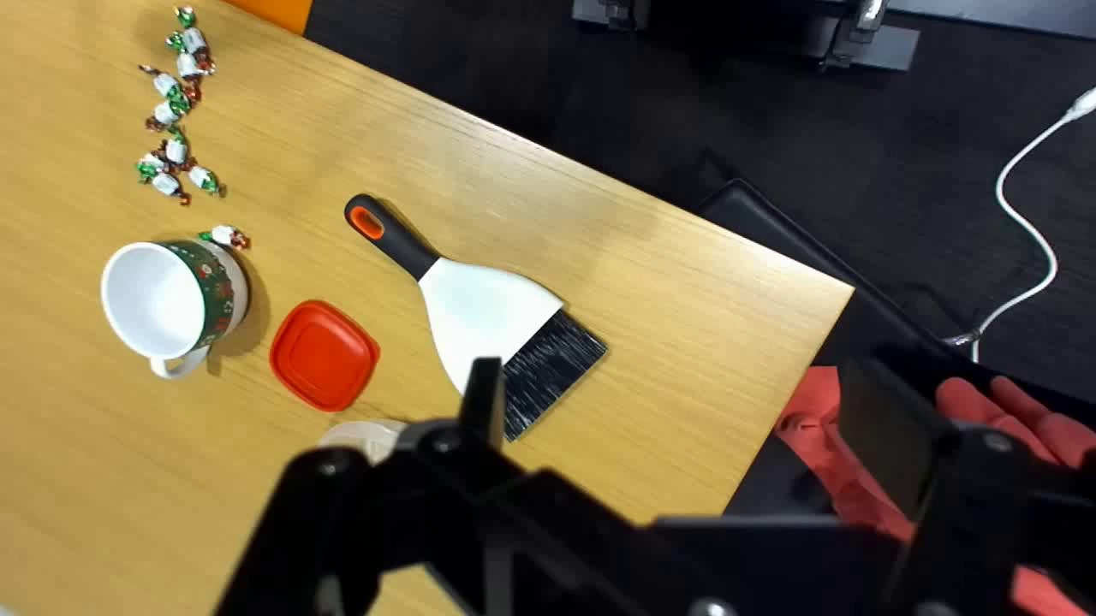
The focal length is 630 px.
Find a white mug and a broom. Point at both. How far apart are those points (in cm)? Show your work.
White mug: at (158, 299), depth ≈ 69.1 cm
Broom: at (476, 309), depth ≈ 64.9 cm
Difference in the image plane ≈ 35.4 cm
Depth difference = 69.1 − 64.9 = 4.2 cm
Distance = √(difference in the image plane² + depth difference²) = √(35.4² + 4.2²) = 35.6 cm
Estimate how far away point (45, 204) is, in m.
0.737
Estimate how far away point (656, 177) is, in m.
1.389
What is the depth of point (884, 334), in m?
0.862
